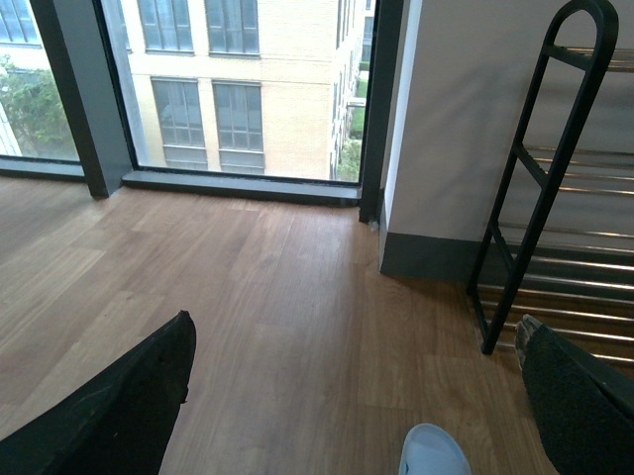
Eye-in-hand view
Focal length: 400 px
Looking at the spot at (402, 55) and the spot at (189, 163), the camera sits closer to the spot at (402, 55).
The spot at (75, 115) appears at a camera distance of 118.1 centimeters.
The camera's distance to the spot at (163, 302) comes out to 83.7 centimeters.
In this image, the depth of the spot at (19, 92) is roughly 136.9 centimeters.
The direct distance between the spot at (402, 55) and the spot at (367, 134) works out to 21.3 centimeters.
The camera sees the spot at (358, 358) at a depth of 71.9 centimeters.
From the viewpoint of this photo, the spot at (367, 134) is 105.5 centimeters away.
